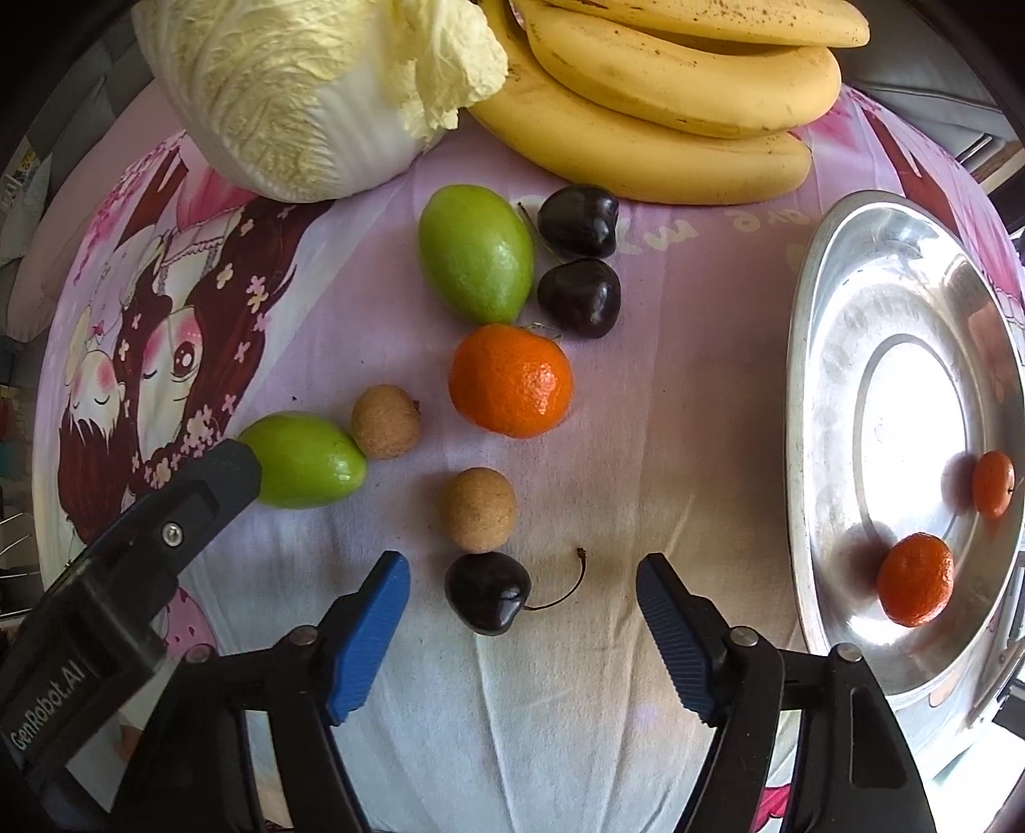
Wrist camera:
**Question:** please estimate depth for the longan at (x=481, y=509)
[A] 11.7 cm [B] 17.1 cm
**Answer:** A

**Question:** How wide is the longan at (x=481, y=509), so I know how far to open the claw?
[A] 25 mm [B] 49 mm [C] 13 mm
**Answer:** A

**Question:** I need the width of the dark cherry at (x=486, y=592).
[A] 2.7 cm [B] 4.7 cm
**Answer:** A

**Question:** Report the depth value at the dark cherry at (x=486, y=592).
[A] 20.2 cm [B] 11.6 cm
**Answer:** B

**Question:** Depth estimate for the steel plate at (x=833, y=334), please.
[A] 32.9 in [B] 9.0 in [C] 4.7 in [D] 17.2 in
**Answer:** C

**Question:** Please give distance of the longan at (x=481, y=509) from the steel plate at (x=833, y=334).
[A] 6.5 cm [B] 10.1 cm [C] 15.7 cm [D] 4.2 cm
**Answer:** C

